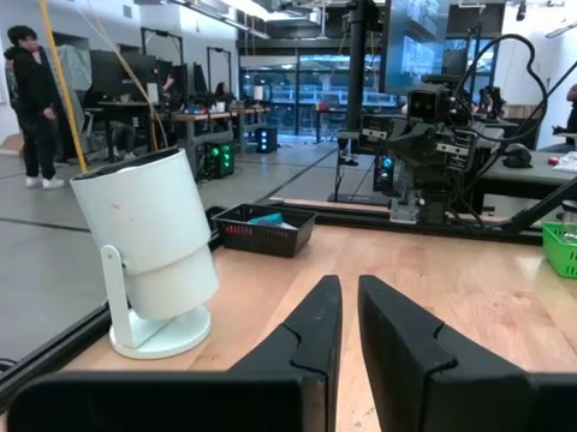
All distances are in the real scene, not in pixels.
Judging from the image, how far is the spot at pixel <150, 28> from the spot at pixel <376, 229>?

4.761 m.

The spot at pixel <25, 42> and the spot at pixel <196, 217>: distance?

4.049 m.

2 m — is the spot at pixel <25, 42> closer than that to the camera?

No.

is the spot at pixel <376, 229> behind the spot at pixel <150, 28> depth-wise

No.

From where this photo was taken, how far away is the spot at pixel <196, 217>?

0.376 m.

